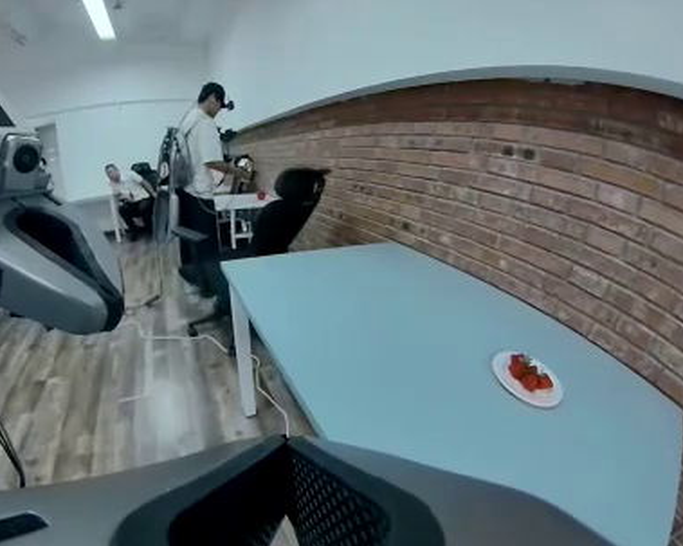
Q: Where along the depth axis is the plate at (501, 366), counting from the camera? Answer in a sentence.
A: The depth of the plate at (501, 366) is 50.5 cm.
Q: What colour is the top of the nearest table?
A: Light blue
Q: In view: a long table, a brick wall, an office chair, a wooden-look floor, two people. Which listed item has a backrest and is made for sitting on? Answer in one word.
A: Chair
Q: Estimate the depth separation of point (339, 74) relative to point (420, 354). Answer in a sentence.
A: From the camera, point (339, 74) is more distant than point (420, 354) by 68.6 cm.
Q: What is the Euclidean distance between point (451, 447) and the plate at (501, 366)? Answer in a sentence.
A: From point (451, 447) to the plate at (501, 366) it is 23.7 cm.
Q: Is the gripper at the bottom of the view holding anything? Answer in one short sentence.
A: No, the gripper does not appear to be holding anything.
